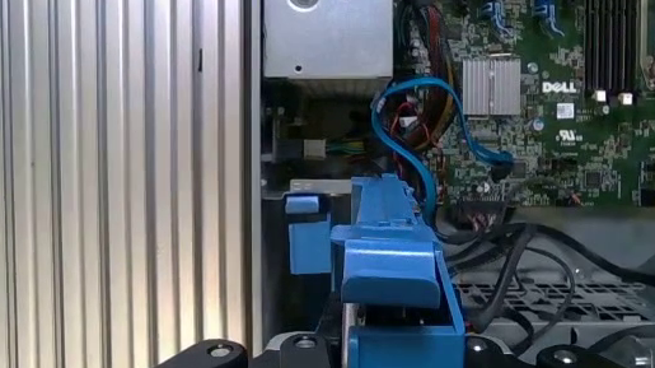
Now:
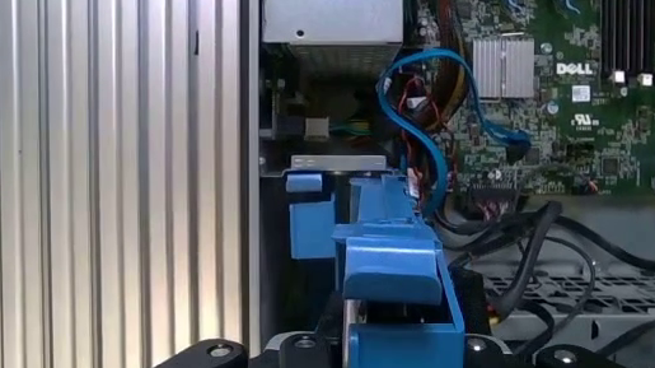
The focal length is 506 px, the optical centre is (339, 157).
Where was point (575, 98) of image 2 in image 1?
[560, 115]
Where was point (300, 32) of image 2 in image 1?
[299, 67]
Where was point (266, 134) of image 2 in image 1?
[267, 158]
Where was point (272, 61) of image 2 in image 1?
[273, 90]
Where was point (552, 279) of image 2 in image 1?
[537, 286]
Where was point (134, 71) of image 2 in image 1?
[140, 89]
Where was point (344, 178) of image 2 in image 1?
[339, 199]
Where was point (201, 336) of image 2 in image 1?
[205, 340]
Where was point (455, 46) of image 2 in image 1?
[445, 72]
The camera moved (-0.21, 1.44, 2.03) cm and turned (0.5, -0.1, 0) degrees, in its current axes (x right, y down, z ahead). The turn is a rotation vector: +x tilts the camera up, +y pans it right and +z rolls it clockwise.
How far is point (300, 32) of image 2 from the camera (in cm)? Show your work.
Same point in image 1: (299, 67)
Lens distortion: small
Corrected for the turn = (299, 67) rotated by (-0.5, 0.1, 0) degrees = (300, 72)
Disparity in y = 72 - 32 = 40 px
Pixels from centre = 72 - 157 = -85 px
Depth = (focal length × move down - pixels from centre × move ahead) / disparity = (506 × 1.44 - (-85) × 2.03) / 40 = (728.64 - (-172.55)) / 40 = 901.19 / 40 = 22.5 cm
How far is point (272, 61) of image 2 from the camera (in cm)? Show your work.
Same point in image 1: (273, 90)
Lens distortion: small
Corrected for the turn = (273, 90) rotated by (-0.5, 0.1, 0) degrees = (274, 95)
Disparity in y = 95 - 61 = 34 px
Pixels from centre = 95 - 157 = -62 px
Depth = (focal length × move down - pixels from centre × move ahead) / disparity = (506 × 1.44 - (-62) × 2.03) / 34 = (728.64 - (-125.86)) / 34 = 854.5 / 34 = 25.1 cm
